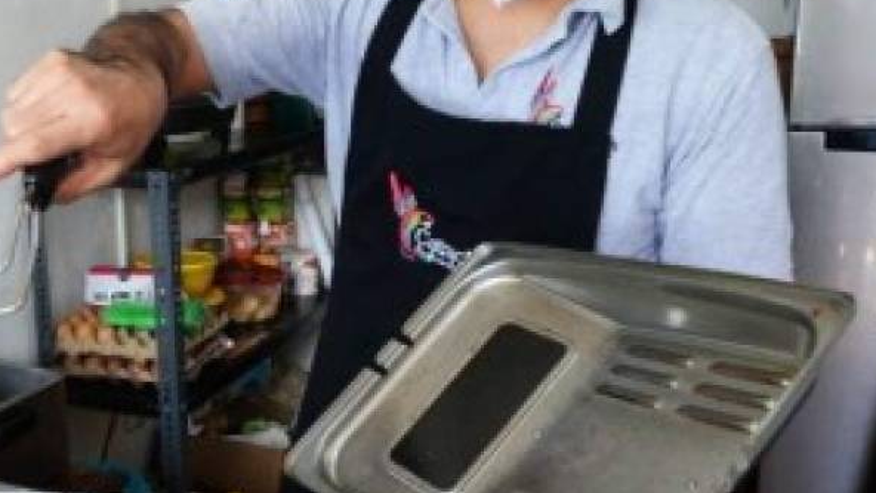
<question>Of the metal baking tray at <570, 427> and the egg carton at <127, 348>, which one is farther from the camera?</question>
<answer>the egg carton</answer>
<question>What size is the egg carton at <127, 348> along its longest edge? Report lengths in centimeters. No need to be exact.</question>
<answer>approx. 29 cm</answer>
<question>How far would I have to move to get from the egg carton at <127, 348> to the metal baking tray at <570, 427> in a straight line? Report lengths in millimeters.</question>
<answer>approx. 1336 mm</answer>
